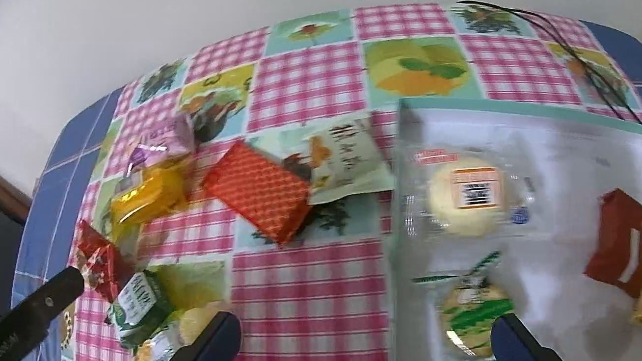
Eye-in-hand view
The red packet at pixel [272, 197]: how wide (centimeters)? 5.3 cm
